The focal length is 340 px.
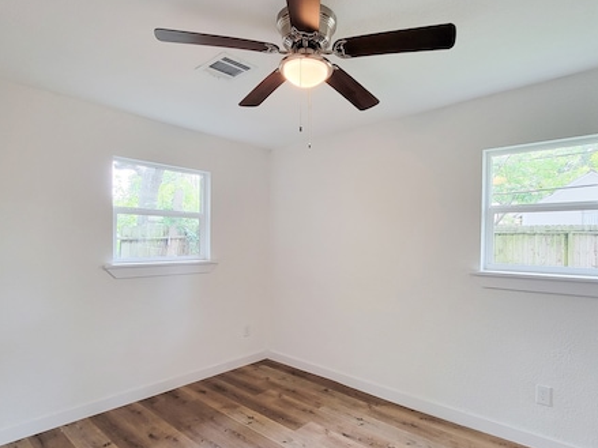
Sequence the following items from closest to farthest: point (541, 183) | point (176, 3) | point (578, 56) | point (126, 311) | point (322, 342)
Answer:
point (176, 3)
point (578, 56)
point (541, 183)
point (126, 311)
point (322, 342)

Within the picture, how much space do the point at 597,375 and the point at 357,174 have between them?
219cm

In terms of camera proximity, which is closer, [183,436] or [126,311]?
[183,436]

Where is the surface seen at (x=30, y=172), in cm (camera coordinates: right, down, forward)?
(-182, -34, 245)

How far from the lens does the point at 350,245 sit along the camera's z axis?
3155mm

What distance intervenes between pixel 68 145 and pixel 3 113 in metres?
0.38

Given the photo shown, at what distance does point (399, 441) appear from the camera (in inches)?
86.3

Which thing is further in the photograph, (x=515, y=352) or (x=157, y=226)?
(x=157, y=226)

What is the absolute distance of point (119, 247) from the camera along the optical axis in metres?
2.87

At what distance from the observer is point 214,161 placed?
3476 millimetres

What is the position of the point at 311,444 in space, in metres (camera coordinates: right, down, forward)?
(0.09, 1.47, 2.18)

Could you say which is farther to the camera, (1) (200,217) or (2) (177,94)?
(1) (200,217)

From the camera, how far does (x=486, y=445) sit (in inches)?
83.7

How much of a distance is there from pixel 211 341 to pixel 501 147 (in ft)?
9.96

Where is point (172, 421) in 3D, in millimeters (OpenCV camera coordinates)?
(-936, 1481, 2502)

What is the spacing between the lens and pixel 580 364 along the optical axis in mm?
1957

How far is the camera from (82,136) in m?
2.67

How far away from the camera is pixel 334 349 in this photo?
3.24 m

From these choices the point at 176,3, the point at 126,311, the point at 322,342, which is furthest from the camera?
the point at 322,342

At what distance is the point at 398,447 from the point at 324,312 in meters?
1.40

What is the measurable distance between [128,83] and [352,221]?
201 centimetres

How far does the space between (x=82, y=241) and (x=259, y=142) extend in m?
1.88

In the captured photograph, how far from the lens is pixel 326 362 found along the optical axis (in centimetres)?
330
